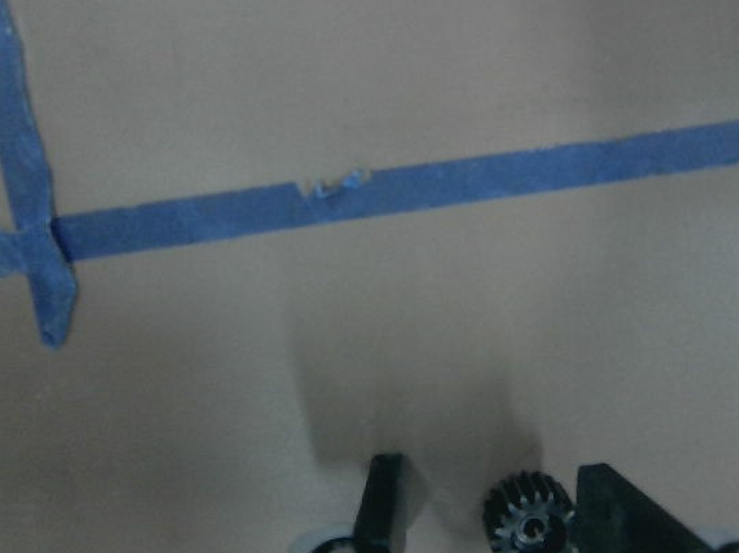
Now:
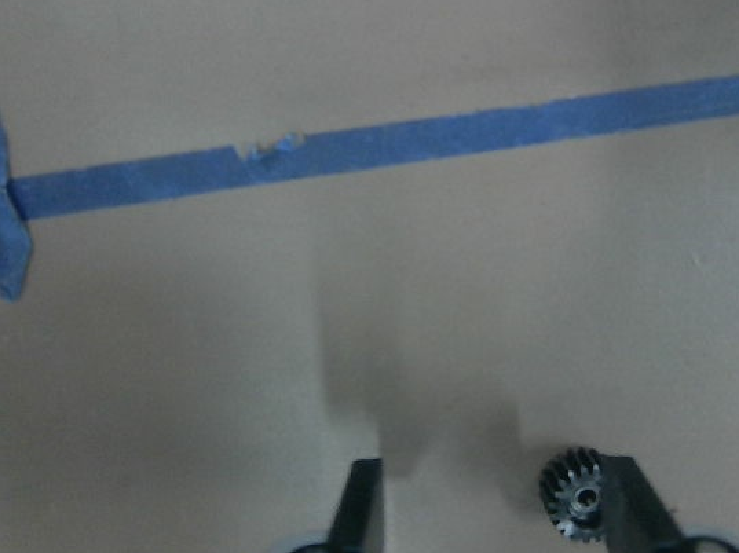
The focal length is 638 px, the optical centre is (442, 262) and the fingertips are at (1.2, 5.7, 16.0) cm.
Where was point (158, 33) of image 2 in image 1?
[218, 61]
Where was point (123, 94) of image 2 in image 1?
[178, 126]
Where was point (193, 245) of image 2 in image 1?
[249, 288]
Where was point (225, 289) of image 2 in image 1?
[280, 335]
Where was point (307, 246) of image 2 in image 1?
[372, 290]
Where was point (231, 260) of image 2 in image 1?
[290, 305]
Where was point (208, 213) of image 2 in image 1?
[267, 255]
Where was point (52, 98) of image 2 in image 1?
[102, 130]
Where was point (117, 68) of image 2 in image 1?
[172, 98]
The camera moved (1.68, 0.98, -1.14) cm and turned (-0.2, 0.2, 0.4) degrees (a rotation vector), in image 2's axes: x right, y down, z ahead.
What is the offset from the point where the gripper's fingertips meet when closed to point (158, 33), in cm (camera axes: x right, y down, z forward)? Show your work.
Same point in image 1: (218, 61)
Lens distortion: small
With the camera's turn undone = (218, 61) rotated by (0.2, -0.2, -0.4) degrees = (214, 60)
Parallax in x = 214 - 158 = 56 px
Pixels from centre = 214 - 442 = -228 px
Depth = (focal length * move right - pixels from centre * move ahead) / parallax = (638 * 1.68 - (-228) * (-1.14)) / 56 = (1071.84 - 259.92) / 56 = 811.92 / 56 = 14.5 cm
Right of the camera = (x - centre x) * depth / focal length = (158 - 442) * 14.5 / 638 = -6.5 cm
Down from the camera = (y - centre y) * depth / focal length = (33 - 262) * 14.5 / 638 = -5.2 cm
Offset = (right, down, depth) - fingertips = (-6.5, -5.2, 14.5) - (1.2, 5.7, 16.0) = (-7.7, -10.9, -1.5) cm
Between the fingers? no
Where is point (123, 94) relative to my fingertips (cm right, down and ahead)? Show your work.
Same point in image 1: (178, 126)
Lens distortion: small
With the camera's turn undone = (178, 126) rotated by (0.2, -0.2, -0.4) degrees = (174, 125)
Parallax in x = 174 - 123 = 51 px
Pixels from centre = 174 - 442 = -268 px
Depth = (focal length * move right - pixels from centre * move ahead) / parallax = (638 * 1.68 - (-268) * (-1.14)) / 51 = (1071.84 - 305.52) / 51 = 766.32 / 51 = 15.0 cm
Right of the camera = (x - centre x) * depth / focal length = (123 - 442) * 15.0 / 638 = -7.5 cm
Down from the camera = (y - centre y) * depth / focal length = (94 - 262) * 15.0 / 638 = -3.9 cm
Offset = (right, down, depth) - fingertips = (-7.5, -3.9, 15.0) - (1.2, 5.7, 16.0) = (-8.7, -9.6, -1.0) cm
Between the fingers? no
